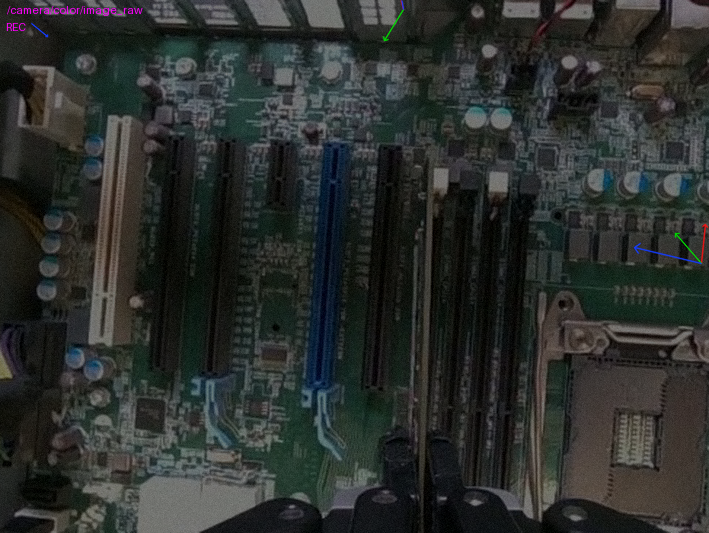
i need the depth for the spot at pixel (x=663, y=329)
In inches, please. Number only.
7.9
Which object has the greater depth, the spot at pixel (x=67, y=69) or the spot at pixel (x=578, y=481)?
spot at pixel (x=67, y=69)
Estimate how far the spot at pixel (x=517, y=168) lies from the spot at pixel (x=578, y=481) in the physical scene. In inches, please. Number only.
4.6
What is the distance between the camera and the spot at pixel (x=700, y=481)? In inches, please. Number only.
7.7
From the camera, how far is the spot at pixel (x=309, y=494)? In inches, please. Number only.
8.4
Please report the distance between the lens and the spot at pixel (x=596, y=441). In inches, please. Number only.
7.9
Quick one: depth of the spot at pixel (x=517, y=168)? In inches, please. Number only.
8.4
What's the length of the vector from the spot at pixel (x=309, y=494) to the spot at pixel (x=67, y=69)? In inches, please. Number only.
7.7
